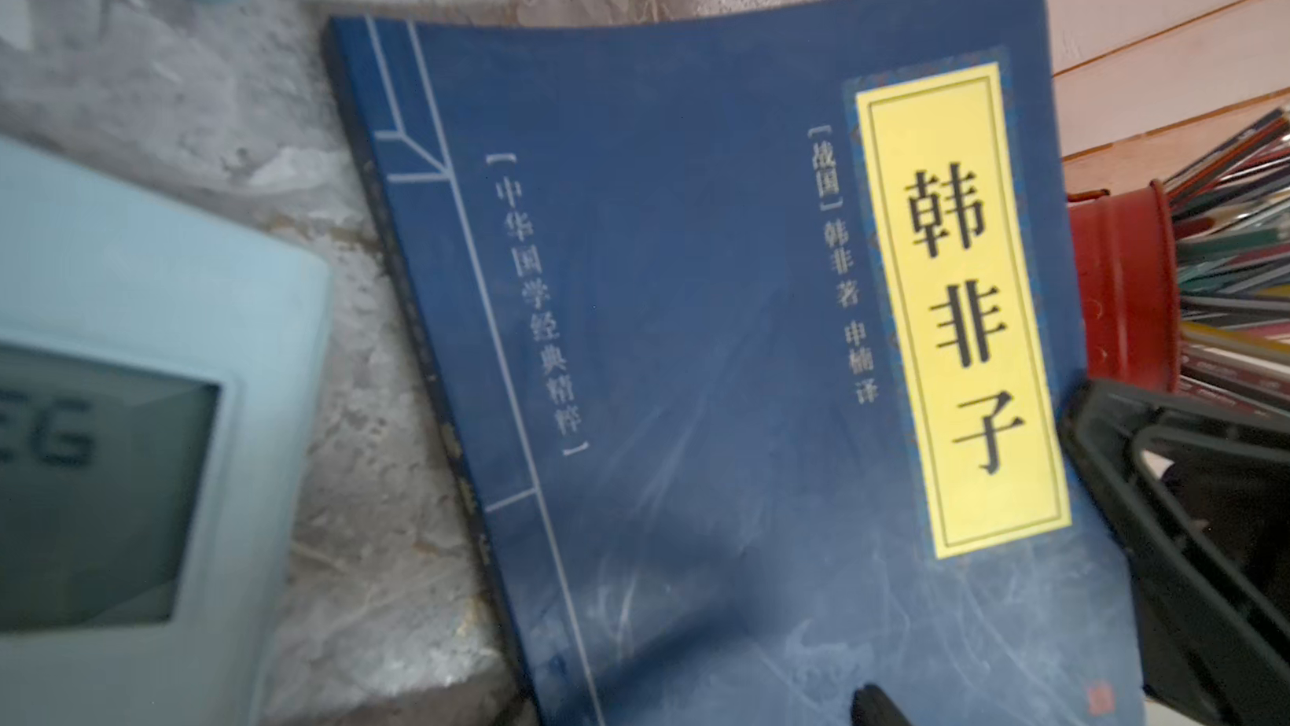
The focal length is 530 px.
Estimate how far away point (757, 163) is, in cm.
10.1
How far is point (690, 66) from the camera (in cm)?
9.9
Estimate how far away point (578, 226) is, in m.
0.094
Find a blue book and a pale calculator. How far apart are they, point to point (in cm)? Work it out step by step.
Blue book: at (732, 419), depth ≈ 10.2 cm
Pale calculator: at (119, 419), depth ≈ 5.0 cm
Difference in the image plane ≈ 6.2 cm
Depth difference = 10.2 - 5.0 = 5.2 cm
Total distance = sqrt(difference in the image plane^2 + depth difference^2) = sqrt(6.2^2 + 5.2^2) = 8.1 cm
